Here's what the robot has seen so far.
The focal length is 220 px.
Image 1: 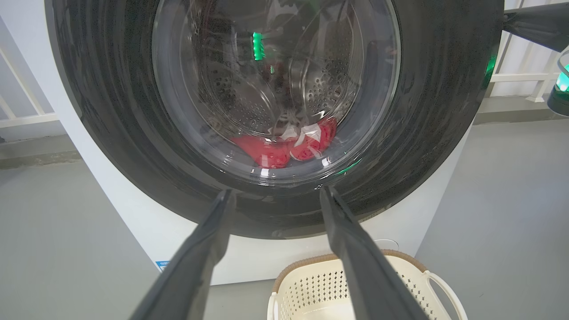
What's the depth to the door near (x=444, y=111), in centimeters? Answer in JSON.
{"value_cm": 25.1}

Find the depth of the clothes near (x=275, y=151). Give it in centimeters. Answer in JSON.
{"value_cm": 36.4}

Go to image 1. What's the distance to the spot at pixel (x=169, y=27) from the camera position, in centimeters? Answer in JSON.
{"value_cm": 22.7}

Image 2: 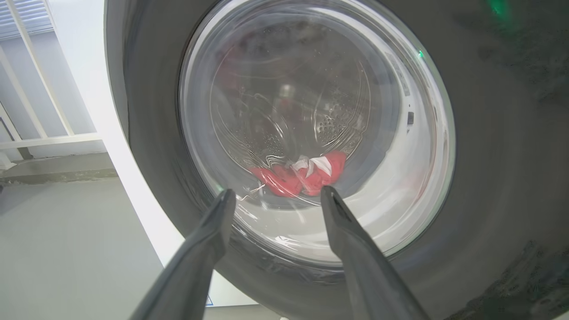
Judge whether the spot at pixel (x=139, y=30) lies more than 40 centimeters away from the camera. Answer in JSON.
{"value": false}

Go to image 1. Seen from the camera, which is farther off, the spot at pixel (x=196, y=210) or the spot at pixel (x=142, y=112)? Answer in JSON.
{"value": "spot at pixel (x=196, y=210)"}

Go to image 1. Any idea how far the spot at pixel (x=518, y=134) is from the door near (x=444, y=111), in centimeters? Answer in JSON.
{"value_cm": 118.1}

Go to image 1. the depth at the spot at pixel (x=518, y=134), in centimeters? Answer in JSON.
{"value_cm": 97.7}

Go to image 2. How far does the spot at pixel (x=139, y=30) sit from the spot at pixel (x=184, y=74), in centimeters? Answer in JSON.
{"value_cm": 6.3}

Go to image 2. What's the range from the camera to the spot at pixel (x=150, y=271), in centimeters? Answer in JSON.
{"value_cm": 63.6}

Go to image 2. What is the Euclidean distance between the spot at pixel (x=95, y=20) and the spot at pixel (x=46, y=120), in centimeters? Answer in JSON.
{"value_cm": 122.5}

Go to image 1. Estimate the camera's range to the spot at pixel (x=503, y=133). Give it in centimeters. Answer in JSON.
{"value_cm": 100.2}

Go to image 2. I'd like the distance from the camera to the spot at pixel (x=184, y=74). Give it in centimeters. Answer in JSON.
{"value_cm": 27.1}

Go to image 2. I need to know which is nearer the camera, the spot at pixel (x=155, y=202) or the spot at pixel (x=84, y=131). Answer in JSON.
{"value": "spot at pixel (x=155, y=202)"}

